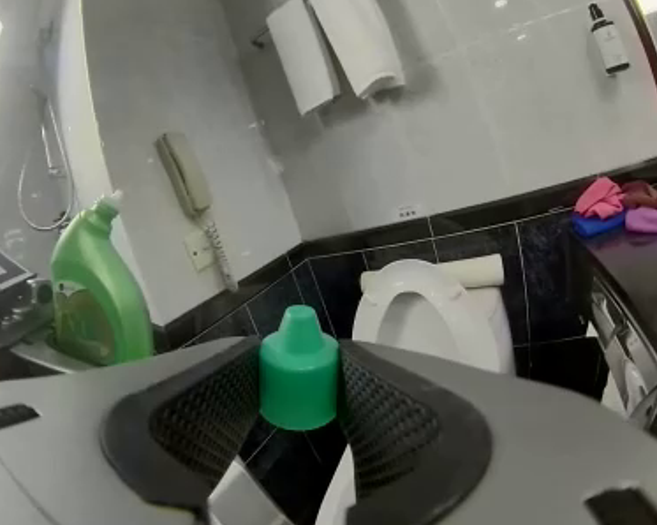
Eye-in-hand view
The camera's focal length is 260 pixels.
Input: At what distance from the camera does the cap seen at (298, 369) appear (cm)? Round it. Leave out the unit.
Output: 10
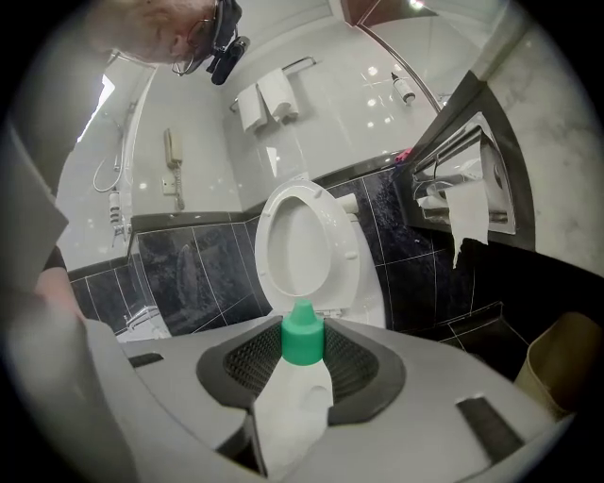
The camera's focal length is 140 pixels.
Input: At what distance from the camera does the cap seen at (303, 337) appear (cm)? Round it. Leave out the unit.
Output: 9
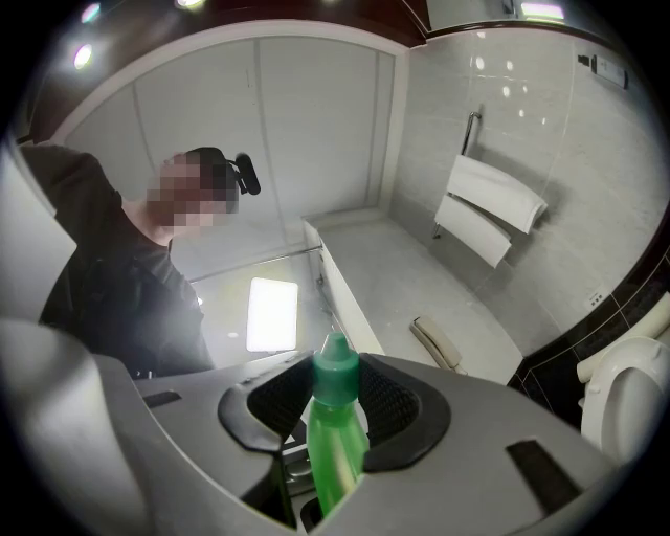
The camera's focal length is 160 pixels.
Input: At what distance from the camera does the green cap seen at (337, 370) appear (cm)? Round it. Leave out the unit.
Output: 9
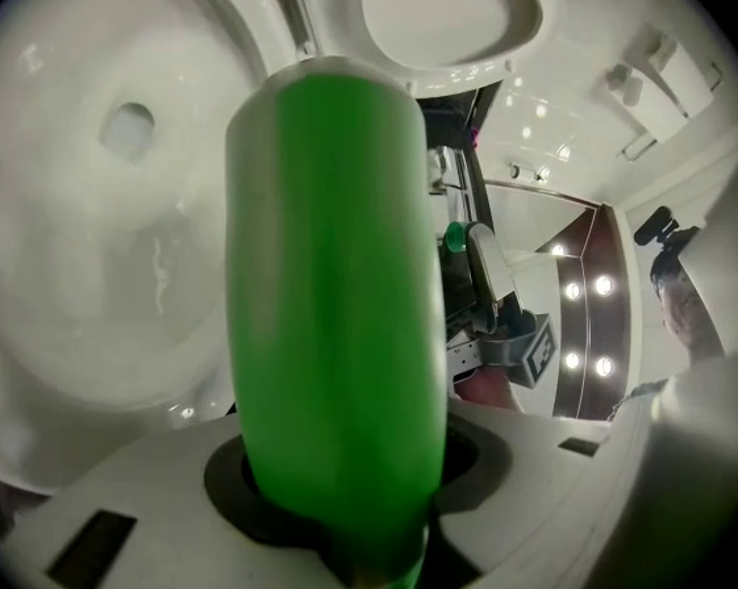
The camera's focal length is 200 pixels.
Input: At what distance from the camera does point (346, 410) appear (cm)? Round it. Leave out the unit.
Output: 5
